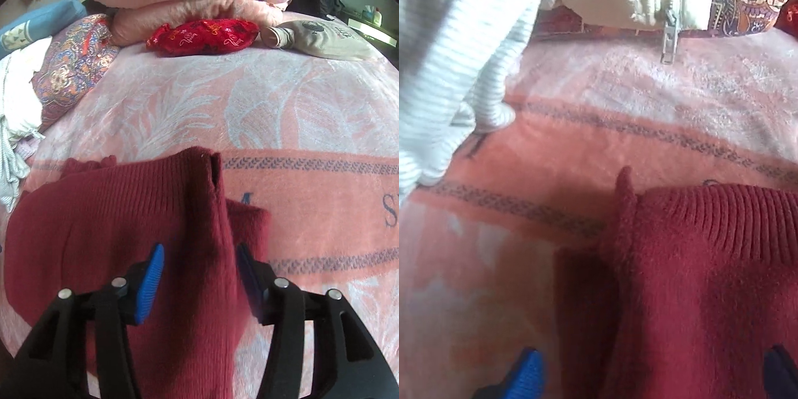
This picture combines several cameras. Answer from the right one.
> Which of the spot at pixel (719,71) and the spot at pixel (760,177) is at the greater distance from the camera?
spot at pixel (719,71)
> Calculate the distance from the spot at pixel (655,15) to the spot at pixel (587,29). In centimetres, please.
10.8
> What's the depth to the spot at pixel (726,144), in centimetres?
28.7
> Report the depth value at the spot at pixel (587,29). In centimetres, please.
34.9
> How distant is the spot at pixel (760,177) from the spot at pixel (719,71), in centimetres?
17.0
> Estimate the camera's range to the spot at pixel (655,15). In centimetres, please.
26.2
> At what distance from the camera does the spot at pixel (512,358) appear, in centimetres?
17.7
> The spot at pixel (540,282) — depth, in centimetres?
20.7
